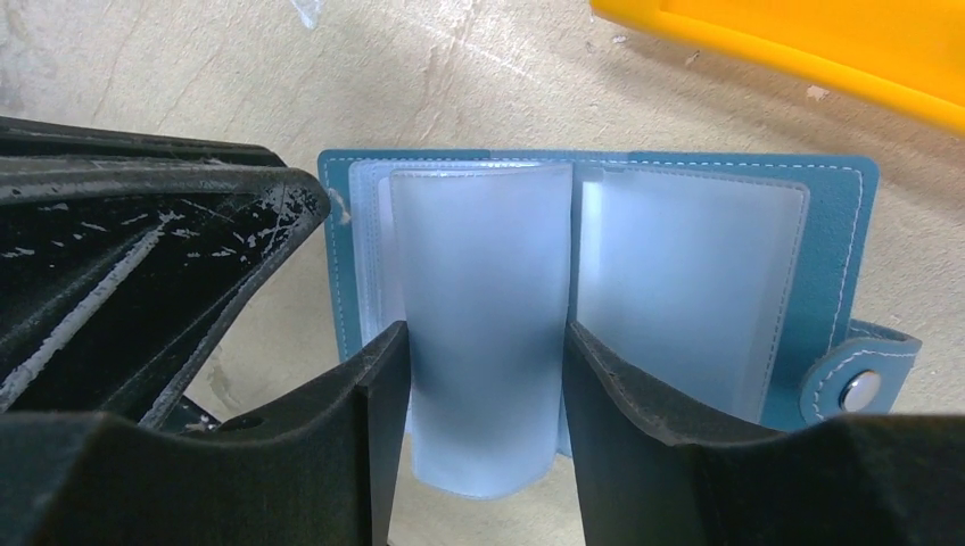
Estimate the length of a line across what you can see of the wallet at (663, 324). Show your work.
Real span: about 16.1 cm
Edge pixels: (336, 324), (869, 324)
Span in the image = 869 - 336 = 533 px
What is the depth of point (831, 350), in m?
0.12
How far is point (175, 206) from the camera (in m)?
0.09
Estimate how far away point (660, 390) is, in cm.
9.2
